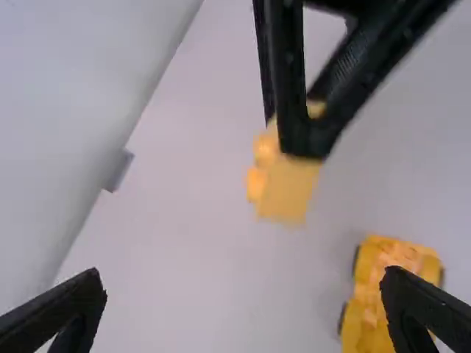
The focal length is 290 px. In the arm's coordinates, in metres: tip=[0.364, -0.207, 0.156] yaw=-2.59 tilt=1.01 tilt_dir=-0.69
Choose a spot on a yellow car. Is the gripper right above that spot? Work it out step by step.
Yellow car: pixel (363, 332)
Spot straight below the gripper: (347, 308)
Gap right in the picture ≈ 0.013 m
Gap up in the picture ≈ -0.019 m
Picture right, in the arm's axes = (cos(yaw), sin(yaw)) = (cos(-2.59), sin(-2.59)) = (-0.852, -0.524)
Picture up, in the arm's axes = (-sin(yaw), cos(yaw)) = (0.524, -0.852)
Move = gap right × picture right + gap up × picture up = 0.013 × (-0.852, -0.524) + (-0.019) × (0.524, -0.852) = (-0.021, 0.009) m
Goal = tip + move = (0.364, -0.207) + (-0.021, 0.009) = (0.343, -0.198) m
Distance to move = √((-0.021)² + 0.009²) = 0.023 m
Lined up (within 0.02 m)? 0.023 ≥ 0.02, so no
